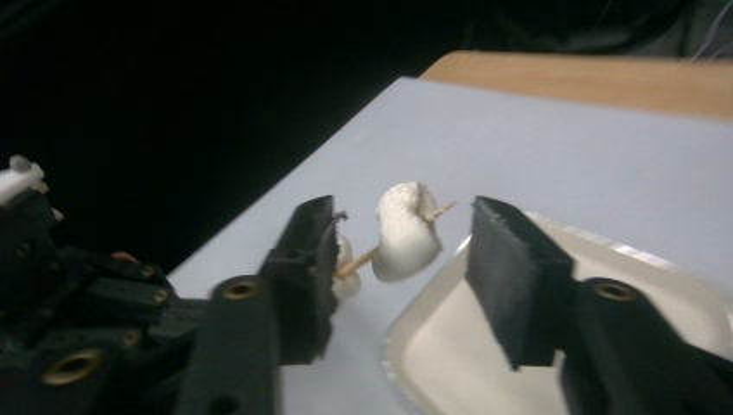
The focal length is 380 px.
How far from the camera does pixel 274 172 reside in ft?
3.737

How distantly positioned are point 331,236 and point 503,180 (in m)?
0.272

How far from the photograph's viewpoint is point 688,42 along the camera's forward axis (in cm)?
118.3

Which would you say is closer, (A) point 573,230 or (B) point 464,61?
(A) point 573,230

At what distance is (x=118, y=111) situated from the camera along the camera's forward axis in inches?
34.97

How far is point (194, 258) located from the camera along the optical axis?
0.486 metres

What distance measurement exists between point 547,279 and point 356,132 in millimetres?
460

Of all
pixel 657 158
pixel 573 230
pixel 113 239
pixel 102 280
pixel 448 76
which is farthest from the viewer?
pixel 113 239

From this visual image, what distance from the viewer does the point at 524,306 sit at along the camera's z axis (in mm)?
72

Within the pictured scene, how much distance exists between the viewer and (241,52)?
97.9cm

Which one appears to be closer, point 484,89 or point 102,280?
point 102,280

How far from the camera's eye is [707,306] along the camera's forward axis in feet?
0.632

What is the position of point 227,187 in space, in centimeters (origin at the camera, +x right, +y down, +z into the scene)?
(-39.9, -5.6, 108.1)

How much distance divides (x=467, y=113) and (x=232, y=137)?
78.9 centimetres

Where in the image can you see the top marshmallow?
(407, 230)

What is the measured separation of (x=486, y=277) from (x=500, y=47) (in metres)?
1.505

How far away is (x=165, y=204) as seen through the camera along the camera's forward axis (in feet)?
3.319

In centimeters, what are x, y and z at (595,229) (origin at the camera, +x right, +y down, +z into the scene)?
(16.0, 1.5, 26.0)
